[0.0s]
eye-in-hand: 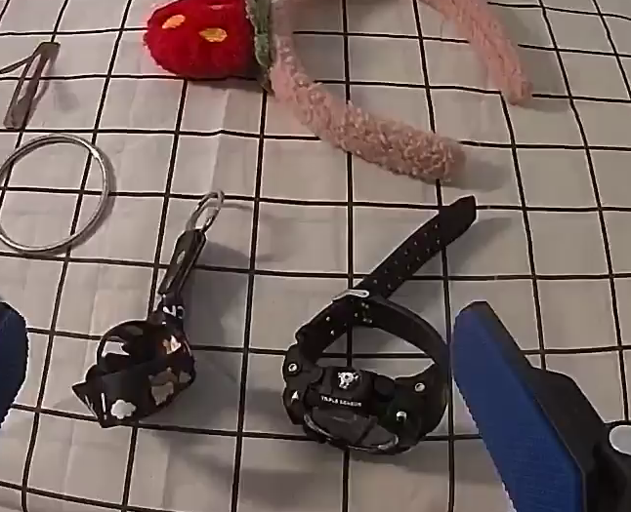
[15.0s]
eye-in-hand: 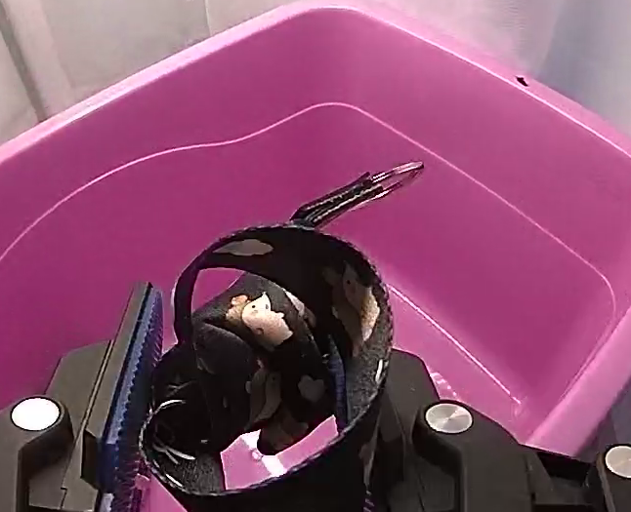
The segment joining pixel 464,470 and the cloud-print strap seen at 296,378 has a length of 4.3 centimeters.
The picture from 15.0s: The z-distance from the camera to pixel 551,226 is 28.0 centimeters.
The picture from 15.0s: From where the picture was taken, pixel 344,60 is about 33.4 centimeters away.
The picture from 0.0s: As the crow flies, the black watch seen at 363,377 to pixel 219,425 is 7.7 centimeters.
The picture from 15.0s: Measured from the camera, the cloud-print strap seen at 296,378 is 10.9 centimeters away.
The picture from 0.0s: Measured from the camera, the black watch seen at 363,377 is 21.5 centimeters away.
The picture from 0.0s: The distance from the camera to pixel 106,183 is 29.6 centimeters.
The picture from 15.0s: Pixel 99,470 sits 7.1 centimeters from the camera.
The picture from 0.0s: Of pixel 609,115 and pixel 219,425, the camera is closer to pixel 219,425.
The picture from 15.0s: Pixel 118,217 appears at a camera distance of 31.5 centimeters.
